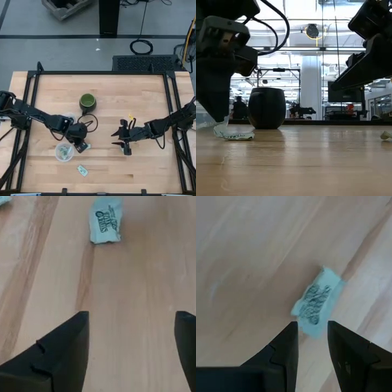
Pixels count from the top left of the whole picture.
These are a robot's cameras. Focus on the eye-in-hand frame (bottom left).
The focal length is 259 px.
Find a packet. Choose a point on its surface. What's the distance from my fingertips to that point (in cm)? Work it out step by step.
Where the fingertips would meet: pixel (131, 321), depth ≈ 10.9 cm
Packet: pixel (105, 220), depth ≈ 25.4 cm
Ahead = object depth - fingertip depth = 25.4 - 10.9 = 14.5 cm
Right of the fingertips ≈ -1.2 cm
Down from the fingertips ≈ -7.4 cm
Distance = √(ahead² + right² + down²) = √(14.5² + (-1.2)² + (-7.4)²) = 16.3 cm
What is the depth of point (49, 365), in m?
0.061
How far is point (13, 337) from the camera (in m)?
0.185
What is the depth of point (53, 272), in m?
0.220
